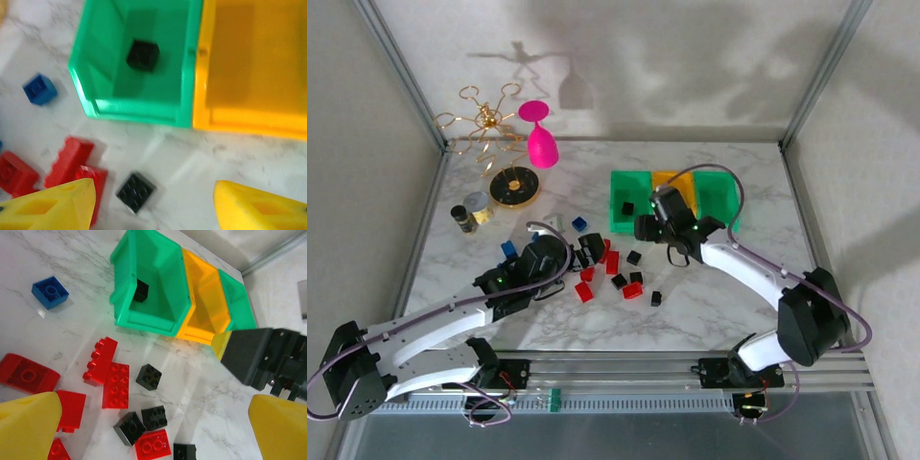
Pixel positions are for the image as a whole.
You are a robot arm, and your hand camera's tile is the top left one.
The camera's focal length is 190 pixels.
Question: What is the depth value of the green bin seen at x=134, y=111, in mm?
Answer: 200 mm

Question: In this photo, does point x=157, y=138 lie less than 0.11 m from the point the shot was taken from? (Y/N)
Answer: N

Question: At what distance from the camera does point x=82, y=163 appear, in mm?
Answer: 231 mm

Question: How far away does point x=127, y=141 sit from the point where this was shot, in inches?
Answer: 9.2 in

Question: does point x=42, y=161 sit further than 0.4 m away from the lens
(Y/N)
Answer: N

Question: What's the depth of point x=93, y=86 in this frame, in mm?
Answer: 209 mm

